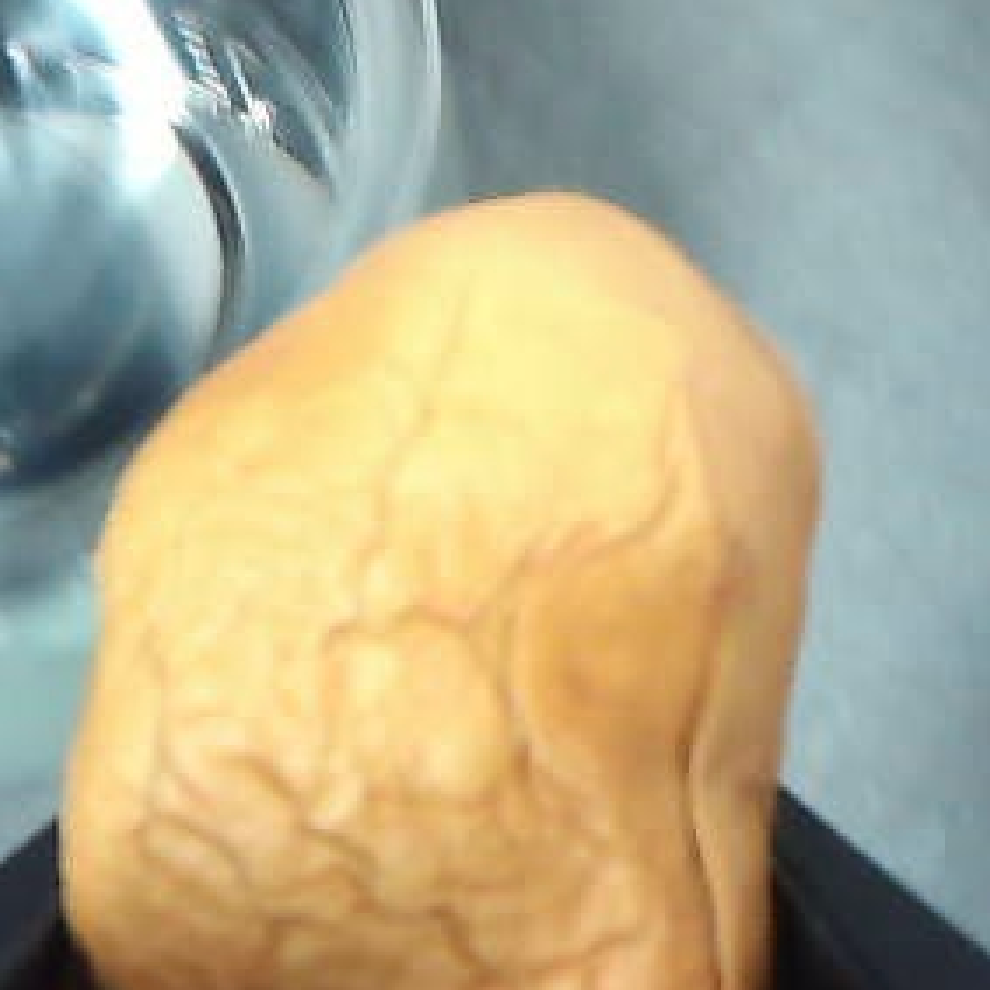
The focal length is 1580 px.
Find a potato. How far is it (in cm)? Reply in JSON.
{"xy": [449, 571], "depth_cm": 9.3}
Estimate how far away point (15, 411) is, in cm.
40.0
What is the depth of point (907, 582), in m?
0.405
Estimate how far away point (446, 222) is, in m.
0.109
